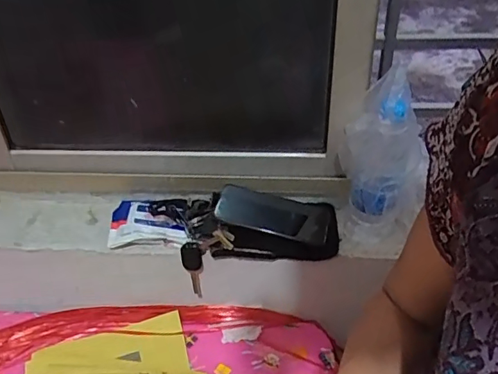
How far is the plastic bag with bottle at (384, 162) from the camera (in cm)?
64.6
